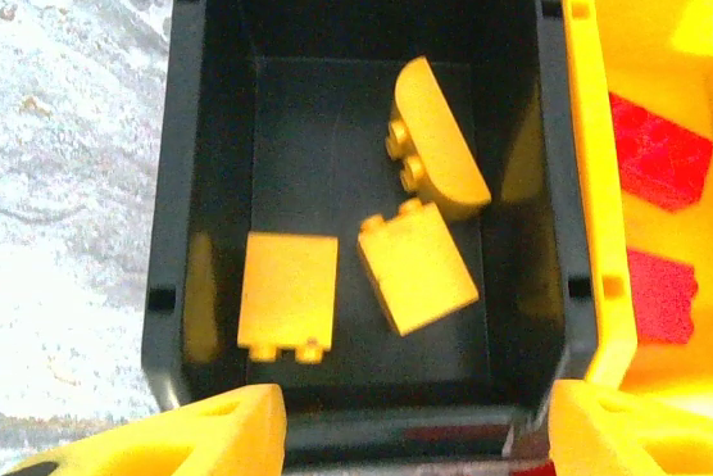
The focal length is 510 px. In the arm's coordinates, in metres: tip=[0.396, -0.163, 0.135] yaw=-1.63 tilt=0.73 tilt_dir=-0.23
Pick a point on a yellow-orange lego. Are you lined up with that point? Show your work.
Yellow-orange lego: pixel (414, 264)
Spot straight below the gripper: (373, 384)
Gap right in the picture ≈ 0.013 m
Gap up in the picture ≈ 0.042 m
Picture right, in the arm's axes = (cos(yaw), sin(yaw)) = (cos(-1.63), sin(-1.63)) = (-0.059, -0.998)
Picture up, in the arm's axes = (-sin(yaw), cos(yaw)) = (0.998, -0.059)
Move = gap right × picture right + gap up × picture up = 0.013 × (-0.059, -0.998) + 0.042 × (0.998, -0.059) = (0.041, -0.015) m
Goal = tip + move = (0.396, -0.163) + (0.041, -0.015) = (0.437, -0.178) m
Length of the move = √(0.041² + (-0.015)²) = 0.044 m
Lined up (within 0.02 m)? 0.044 ≥ 0.02, so no
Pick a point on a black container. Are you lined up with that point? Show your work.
Black container: pixel (303, 12)
Spot straight below the gripper: (373, 384)
Gap right in the picture ≈ -0.032 m
Gap up in the picture ≈ 0.141 m
Picture right, in the arm's axes = (cos(yaw), sin(yaw)) = (cos(-1.63), sin(-1.63)) = (-0.059, -0.998)
Picture up, in the arm's axes = (-sin(yaw), cos(yaw)) = (0.998, -0.059)
Move = gap right × picture right + gap up × picture up = -0.032 × (-0.059, -0.998) + 0.141 × (0.998, -0.059) = (0.143, 0.024) m
Goal = tip + move = (0.396, -0.163) + (0.143, 0.024) = (0.539, -0.139) m
Length of the move = √(0.143² + 0.024²) = 0.145 m
Lined up (within 0.02 m)? 0.145 ≥ 0.02, so no
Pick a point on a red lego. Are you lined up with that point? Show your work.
Red lego: pixel (664, 159)
Spot straight below the gripper: (373, 384)
Gap right in the picture ≈ 0.125 m
Gap up in the picture ≈ 0.093 m
Picture right, in the arm's axes = (cos(yaw), sin(yaw)) = (cos(-1.63), sin(-1.63)) = (-0.059, -0.998)
Picture up, in the arm's axes = (-sin(yaw), cos(yaw)) = (0.998, -0.059)
Move = gap right × picture right + gap up × picture up = 0.125 × (-0.059, -0.998) + 0.093 × (0.998, -0.059) = (0.085, -0.130) m
Goal = tip + move = (0.396, -0.163) + (0.085, -0.130) = (0.481, -0.293) m
Length of the move = √(0.085² + (-0.130)²) = 0.155 m
Lined up (within 0.02 m)? 0.155 ≥ 0.02, so no
